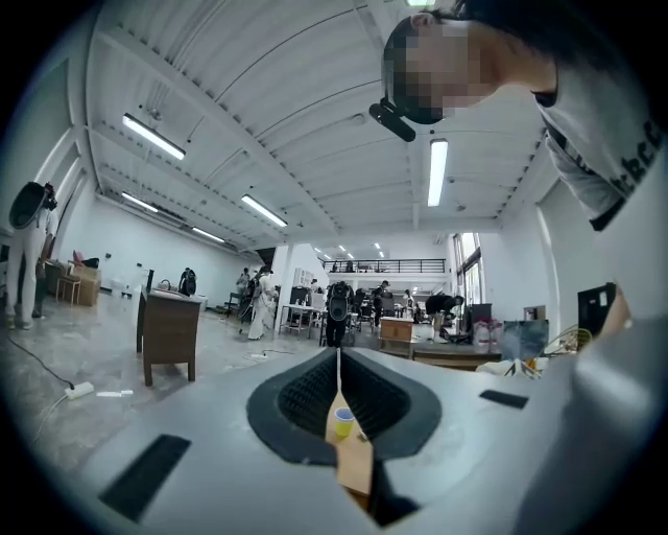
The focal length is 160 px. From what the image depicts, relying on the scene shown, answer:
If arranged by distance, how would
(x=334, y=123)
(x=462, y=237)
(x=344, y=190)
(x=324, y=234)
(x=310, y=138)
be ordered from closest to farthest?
(x=334, y=123) < (x=310, y=138) < (x=344, y=190) < (x=324, y=234) < (x=462, y=237)

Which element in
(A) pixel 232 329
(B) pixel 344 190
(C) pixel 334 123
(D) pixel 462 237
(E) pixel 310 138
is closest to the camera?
(C) pixel 334 123

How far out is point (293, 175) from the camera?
2379 mm

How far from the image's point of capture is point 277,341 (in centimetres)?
306.3

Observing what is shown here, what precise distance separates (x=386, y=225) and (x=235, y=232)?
15.611 ft

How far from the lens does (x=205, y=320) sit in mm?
3364

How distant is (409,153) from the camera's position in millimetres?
1571

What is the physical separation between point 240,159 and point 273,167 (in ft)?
2.132

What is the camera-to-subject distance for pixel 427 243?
5697mm

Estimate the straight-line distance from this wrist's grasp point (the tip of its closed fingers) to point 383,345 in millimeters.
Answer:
3368

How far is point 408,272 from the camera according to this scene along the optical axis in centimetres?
599.6

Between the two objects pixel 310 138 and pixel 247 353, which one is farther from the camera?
pixel 247 353

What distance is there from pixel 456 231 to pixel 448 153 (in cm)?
193.5

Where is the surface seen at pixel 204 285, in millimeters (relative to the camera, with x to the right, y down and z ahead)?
(-4540, 569, 4424)

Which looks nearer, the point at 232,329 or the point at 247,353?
the point at 247,353

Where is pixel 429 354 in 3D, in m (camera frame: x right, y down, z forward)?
(1.627, 1.502, 2.318)

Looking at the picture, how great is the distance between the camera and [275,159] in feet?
6.636

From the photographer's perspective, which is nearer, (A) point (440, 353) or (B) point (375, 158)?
(B) point (375, 158)

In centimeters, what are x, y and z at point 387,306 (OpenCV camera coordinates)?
(138.2, 101.6, 407.0)

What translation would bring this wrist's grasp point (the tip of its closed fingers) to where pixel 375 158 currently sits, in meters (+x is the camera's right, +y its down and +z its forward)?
(0.534, -1.616, 1.796)

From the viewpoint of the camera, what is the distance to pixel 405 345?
2760mm

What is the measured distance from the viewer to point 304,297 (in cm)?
425.2

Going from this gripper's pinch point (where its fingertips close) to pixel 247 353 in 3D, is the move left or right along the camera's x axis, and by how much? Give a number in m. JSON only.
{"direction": "left", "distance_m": 1.371}

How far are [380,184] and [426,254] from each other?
4428mm

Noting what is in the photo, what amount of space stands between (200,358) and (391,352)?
3.067 m

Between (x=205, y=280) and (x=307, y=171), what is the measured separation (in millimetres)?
4985

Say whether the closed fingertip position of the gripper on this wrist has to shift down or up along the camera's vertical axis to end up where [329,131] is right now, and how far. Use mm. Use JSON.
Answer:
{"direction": "up", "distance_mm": 1769}
